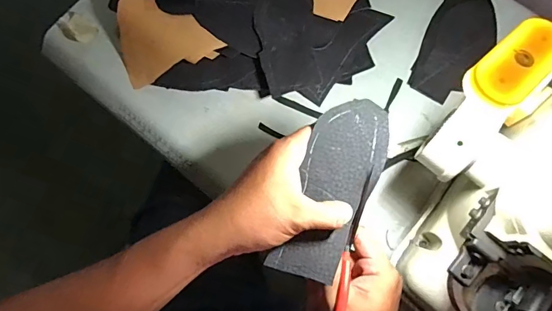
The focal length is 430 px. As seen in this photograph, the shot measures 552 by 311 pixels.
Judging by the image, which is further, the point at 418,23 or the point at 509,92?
the point at 418,23

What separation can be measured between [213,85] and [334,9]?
7.82 inches

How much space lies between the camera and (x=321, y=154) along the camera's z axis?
1.303ft

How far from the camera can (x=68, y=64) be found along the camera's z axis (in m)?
0.628

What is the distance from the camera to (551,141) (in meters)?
0.363

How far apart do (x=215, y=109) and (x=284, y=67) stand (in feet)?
0.380

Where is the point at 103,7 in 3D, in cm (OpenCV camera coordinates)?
(-25.8, -22.0, 64.2)

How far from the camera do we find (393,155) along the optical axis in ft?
1.886

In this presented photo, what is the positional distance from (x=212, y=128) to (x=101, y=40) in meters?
0.215

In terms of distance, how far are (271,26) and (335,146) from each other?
9.97 inches

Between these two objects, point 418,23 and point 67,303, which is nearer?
point 67,303

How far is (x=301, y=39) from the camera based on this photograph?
571mm

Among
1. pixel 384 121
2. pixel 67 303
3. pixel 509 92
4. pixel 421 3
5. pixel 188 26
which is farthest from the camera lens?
pixel 421 3

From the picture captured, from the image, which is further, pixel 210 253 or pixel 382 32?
pixel 382 32

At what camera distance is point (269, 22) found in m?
0.582

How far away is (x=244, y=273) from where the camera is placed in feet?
2.208

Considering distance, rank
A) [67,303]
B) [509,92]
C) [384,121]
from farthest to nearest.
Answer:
[384,121] → [67,303] → [509,92]

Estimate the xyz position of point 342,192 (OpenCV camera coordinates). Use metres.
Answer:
(0.063, 0.034, 0.403)

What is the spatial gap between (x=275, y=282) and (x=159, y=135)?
0.290m

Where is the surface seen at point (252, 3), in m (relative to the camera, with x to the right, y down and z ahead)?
(-0.032, -0.208, 0.591)

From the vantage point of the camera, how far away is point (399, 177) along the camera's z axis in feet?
1.909

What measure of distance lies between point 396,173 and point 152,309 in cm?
35.7

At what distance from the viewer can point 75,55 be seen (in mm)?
627
